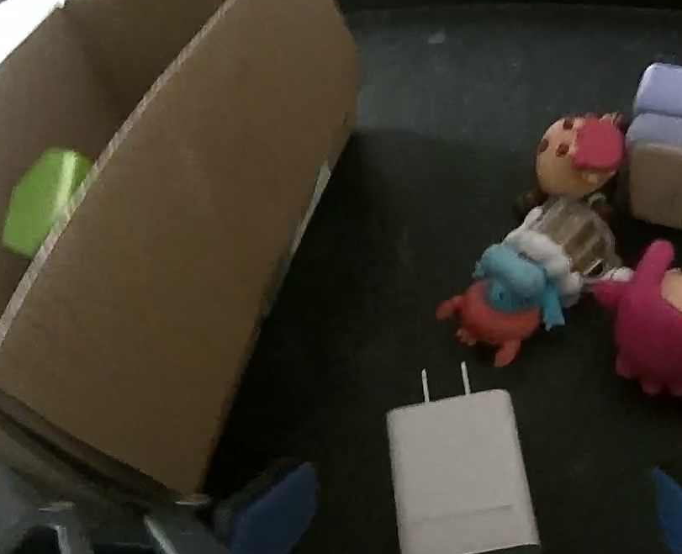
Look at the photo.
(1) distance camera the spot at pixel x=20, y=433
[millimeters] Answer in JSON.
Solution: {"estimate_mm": 145}
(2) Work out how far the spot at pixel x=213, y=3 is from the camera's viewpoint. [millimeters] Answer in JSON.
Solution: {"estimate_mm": 268}
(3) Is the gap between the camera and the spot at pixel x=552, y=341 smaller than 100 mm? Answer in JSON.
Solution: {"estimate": false}
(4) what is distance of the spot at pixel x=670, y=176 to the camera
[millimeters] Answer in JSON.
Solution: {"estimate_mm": 186}
